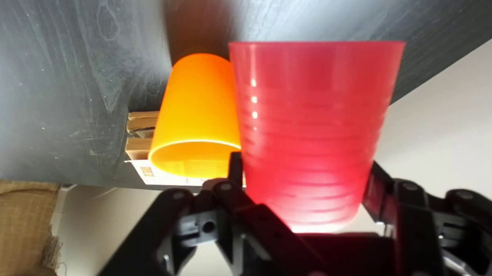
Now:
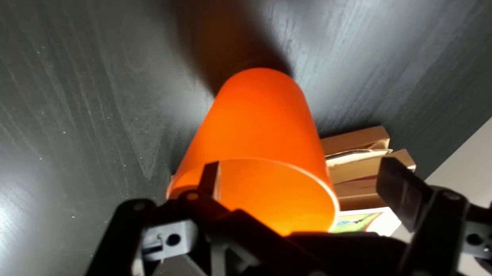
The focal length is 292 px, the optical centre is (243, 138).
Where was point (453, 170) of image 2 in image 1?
hidden
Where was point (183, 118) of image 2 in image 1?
[142, 76]
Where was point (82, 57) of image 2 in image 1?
[63, 23]
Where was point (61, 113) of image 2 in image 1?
[42, 57]
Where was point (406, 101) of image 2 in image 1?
hidden
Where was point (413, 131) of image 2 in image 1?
hidden
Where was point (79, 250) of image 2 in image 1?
[46, 152]
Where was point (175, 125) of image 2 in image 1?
[135, 79]
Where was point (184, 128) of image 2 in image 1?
[142, 83]
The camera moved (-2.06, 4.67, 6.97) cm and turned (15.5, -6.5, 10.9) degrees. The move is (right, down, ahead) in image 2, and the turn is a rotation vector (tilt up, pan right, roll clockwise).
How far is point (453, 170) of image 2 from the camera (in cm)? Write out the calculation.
Match in image 1: hidden, so can't triangulate
Estimated depth ≈ 34.1 cm
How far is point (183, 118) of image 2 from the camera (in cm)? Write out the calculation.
Match in image 1: (142, 76)
Lens distortion: small
With the camera's turn undone = (142, 76) rotated by (-15.5, 6.5, -10.9) degrees = (177, 172)
Disparity in y = 172 - 118 = 54 px
Pixels from centre = 172 - 138 = 34 px
Depth = (focal length · move down - pixels from centre · move ahead) / disparity = (292 · 4.67 - 34 · 6.97) / 54 = (1363.64 - 236.98) / 54 = 1126.66 / 54 = 20.9 cm
